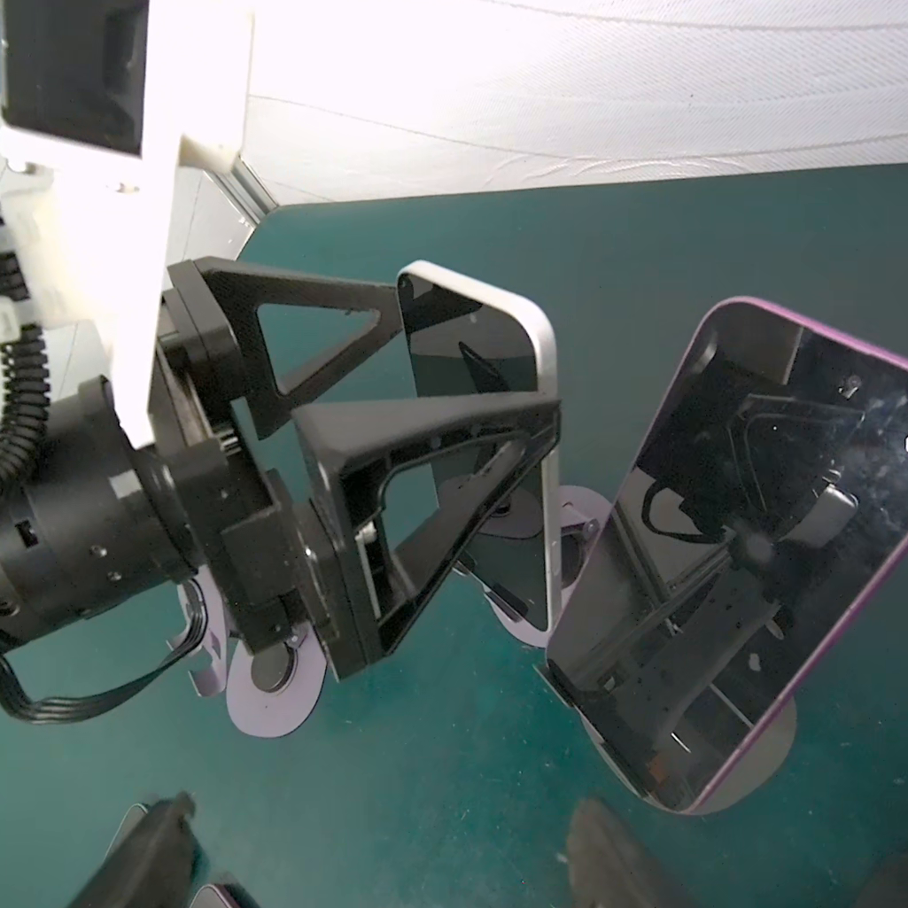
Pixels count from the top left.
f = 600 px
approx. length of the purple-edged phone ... 6 in
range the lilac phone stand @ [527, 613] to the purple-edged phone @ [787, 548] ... 5 in
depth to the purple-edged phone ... 6 in
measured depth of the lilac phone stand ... 10 in
